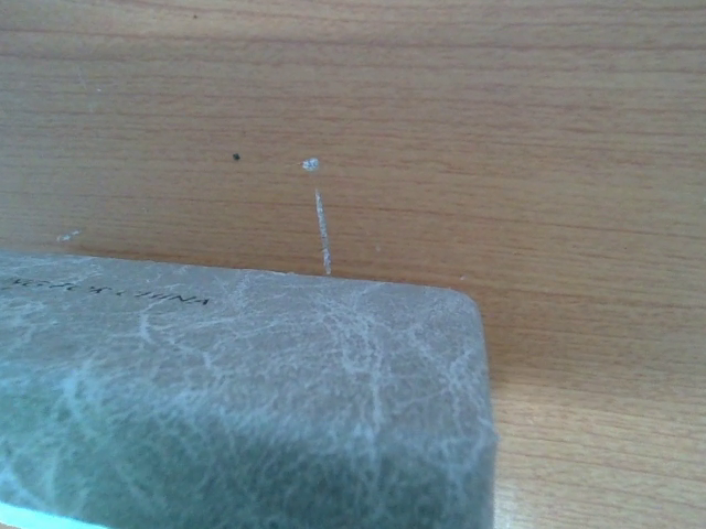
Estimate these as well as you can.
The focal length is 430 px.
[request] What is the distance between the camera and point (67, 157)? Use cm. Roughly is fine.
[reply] 14
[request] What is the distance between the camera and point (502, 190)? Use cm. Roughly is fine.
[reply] 11
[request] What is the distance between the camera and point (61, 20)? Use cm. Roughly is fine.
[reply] 14
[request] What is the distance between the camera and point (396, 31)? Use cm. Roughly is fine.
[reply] 11
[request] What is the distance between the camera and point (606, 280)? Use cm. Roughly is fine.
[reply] 10
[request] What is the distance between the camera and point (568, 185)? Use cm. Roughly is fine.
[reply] 10
